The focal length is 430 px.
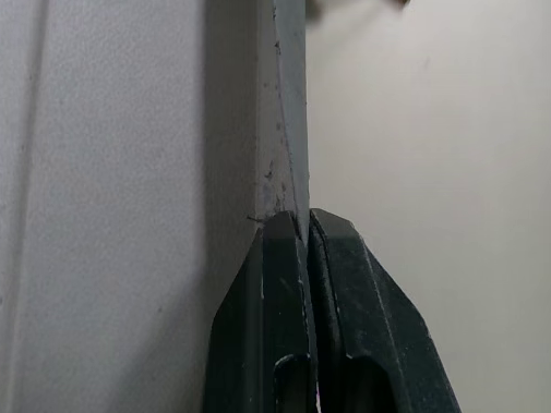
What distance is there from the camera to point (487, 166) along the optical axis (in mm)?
124

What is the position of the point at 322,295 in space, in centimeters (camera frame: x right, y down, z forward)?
(0.7, 1.4, 7.0)

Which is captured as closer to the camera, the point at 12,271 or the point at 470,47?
the point at 12,271

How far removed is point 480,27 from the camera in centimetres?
13.1

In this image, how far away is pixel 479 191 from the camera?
0.402 ft

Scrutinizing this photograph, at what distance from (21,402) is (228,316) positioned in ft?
0.192

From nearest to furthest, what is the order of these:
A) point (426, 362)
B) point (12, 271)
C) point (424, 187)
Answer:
1. point (426, 362)
2. point (12, 271)
3. point (424, 187)

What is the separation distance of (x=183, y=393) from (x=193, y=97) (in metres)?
0.071

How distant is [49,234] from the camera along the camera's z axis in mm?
98

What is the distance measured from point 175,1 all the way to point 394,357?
10.5 cm

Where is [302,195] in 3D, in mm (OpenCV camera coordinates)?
(6, -2, 93)

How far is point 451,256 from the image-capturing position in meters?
0.118

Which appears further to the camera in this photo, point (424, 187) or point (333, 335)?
point (424, 187)

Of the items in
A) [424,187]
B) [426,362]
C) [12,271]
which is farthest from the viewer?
[424,187]

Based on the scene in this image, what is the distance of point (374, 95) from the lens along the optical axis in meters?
0.123

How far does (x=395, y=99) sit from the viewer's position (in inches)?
4.87

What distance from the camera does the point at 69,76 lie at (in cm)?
10.9

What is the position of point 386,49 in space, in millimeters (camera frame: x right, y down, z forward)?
(33, -46, 126)

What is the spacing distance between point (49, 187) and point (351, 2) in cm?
9.9

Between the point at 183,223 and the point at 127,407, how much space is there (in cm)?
4.1

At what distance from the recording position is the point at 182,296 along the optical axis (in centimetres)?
9.8

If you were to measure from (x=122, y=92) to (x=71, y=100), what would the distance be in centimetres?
1.3

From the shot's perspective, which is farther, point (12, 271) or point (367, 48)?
point (367, 48)
